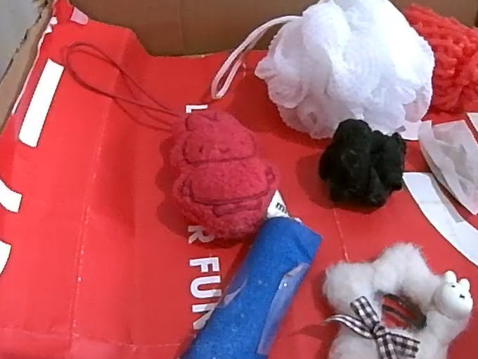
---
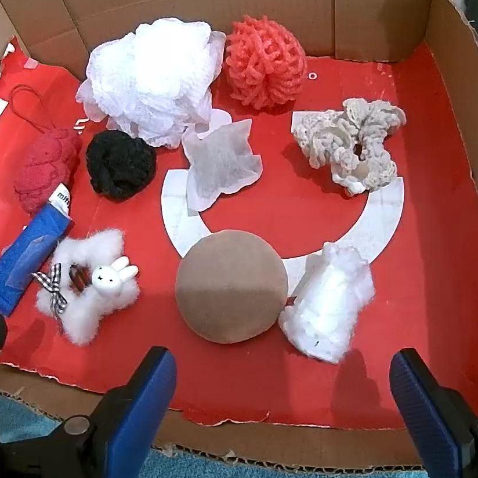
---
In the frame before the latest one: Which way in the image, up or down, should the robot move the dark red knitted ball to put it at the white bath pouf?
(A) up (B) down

(A) up

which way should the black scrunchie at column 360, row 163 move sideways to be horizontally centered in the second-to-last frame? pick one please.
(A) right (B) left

(B) left

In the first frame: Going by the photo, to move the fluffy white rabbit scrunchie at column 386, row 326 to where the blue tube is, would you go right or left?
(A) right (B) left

(B) left

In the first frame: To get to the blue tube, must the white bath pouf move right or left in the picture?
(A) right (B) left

(B) left

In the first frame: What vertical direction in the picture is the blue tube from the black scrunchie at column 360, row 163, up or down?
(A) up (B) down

(B) down

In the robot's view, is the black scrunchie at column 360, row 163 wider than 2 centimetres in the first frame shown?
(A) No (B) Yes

(B) Yes

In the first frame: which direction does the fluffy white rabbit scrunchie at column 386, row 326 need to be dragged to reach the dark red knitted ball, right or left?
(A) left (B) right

(A) left

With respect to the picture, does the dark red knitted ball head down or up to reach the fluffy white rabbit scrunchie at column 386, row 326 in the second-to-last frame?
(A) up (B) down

(B) down

